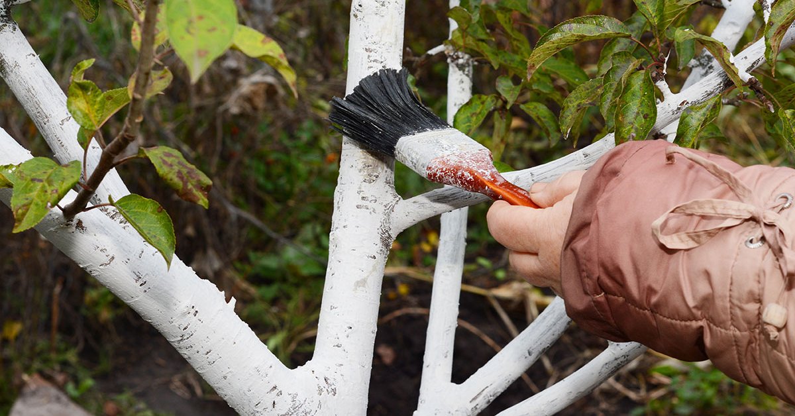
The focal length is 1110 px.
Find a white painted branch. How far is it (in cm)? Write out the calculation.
Location: (444, 311)
Endpoints: (429, 413), (456, 209)
Apparent span = sqrt((456 - 429)**2 + (413 - 209)**2) = 206 px
True span ~ 17.5 cm
Depth = focal length * true span / apparent span = 1110 * 17.5 / 206 = 94.3 cm
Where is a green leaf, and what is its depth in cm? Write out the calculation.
Location: (574, 36)
Endpoints: (527, 59), (619, 20)
Apparent span = sqrt((619 - 527)**2 + (59 - 20)**2) = 100 px
True span ~ 7.2 cm
Depth = focal length * true span / apparent span = 1110 * 7.2 / 100 = 79.9 cm
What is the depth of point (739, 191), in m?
0.678
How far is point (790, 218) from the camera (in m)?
0.659
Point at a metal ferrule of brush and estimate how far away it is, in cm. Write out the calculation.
Location: (436, 149)
Endpoints: (395, 154), (485, 146)
Apparent span = sqrt((485 - 395)**2 + (154 - 146)**2) = 90 px
True span ~ 6.7 cm
Depth = focal length * true span / apparent span = 1110 * 6.7 / 90 = 82.6 cm
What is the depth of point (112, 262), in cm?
74.7
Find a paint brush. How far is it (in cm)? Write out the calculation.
Location: (419, 137)
Endpoints: (334, 97), (538, 207)
Apparent span = sqrt((538 - 334)**2 + (207 - 97)**2) = 232 px
True span ~ 17.7 cm
Depth = focal length * true span / apparent span = 1110 * 17.7 / 232 = 84.7 cm
